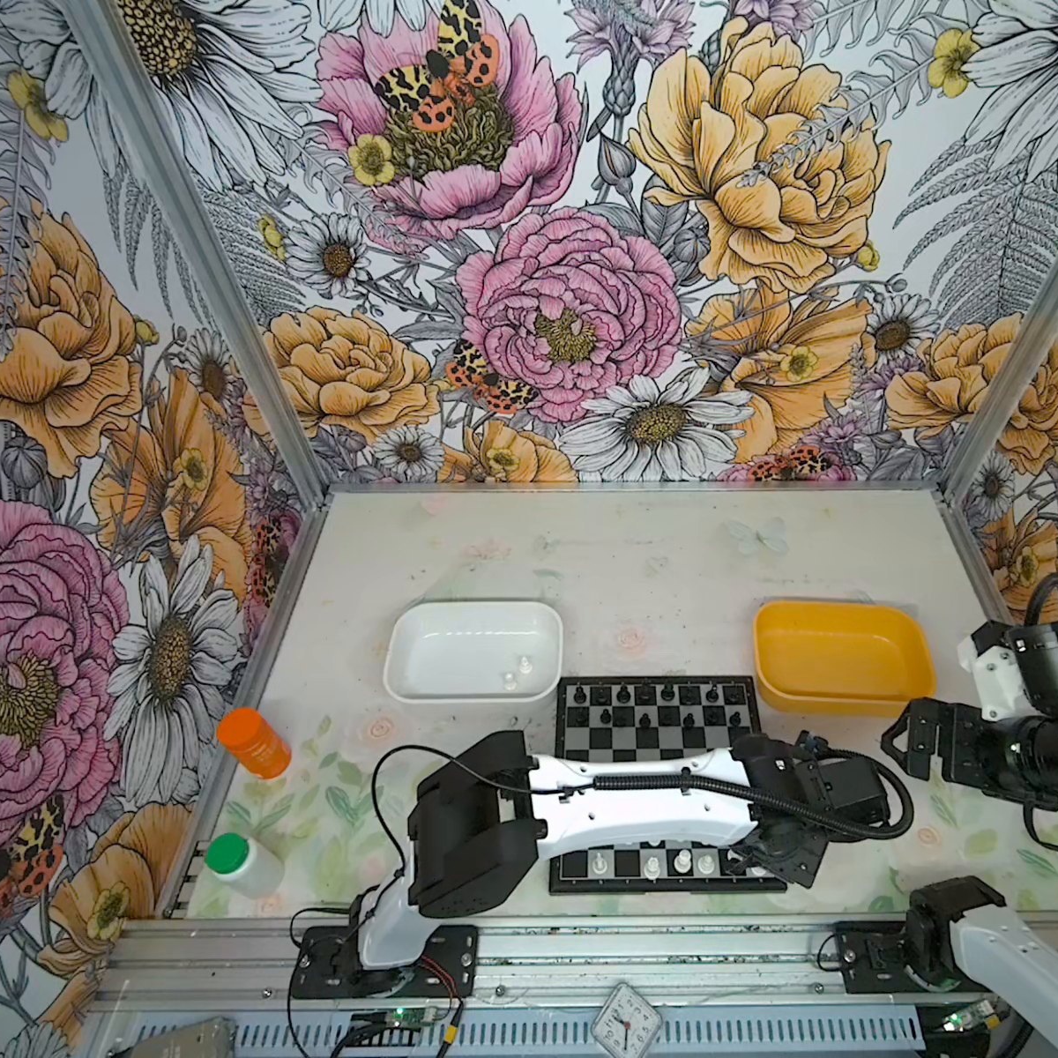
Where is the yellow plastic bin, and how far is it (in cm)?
(871, 659), 99.6 cm
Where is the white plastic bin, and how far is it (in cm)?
(439, 651), 102.1 cm
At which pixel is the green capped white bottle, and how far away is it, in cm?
(244, 865), 73.8 cm
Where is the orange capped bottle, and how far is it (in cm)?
(245, 733), 81.8 cm
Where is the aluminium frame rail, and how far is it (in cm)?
(356, 960), 61.8 cm
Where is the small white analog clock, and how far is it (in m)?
(626, 1024), 0.697 m
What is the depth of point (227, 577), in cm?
100.2
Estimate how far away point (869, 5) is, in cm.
74.9
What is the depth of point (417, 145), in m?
0.852
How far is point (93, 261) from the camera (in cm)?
74.5
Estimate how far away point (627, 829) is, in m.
0.486
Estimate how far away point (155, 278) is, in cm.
85.0
